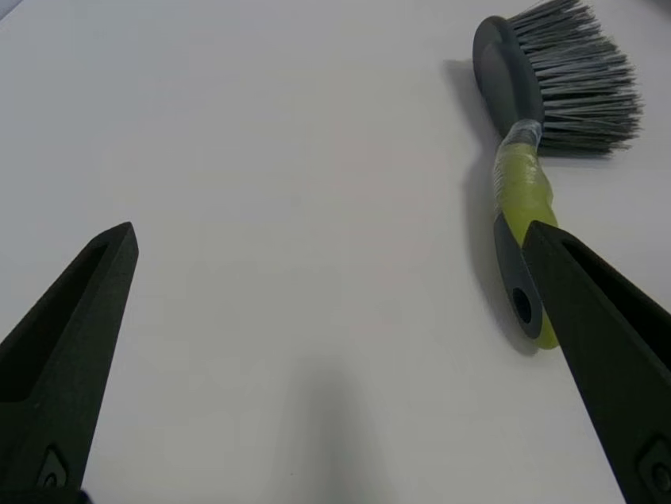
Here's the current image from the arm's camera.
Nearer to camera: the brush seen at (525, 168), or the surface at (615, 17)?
The brush seen at (525, 168)
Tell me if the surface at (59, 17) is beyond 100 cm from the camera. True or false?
False
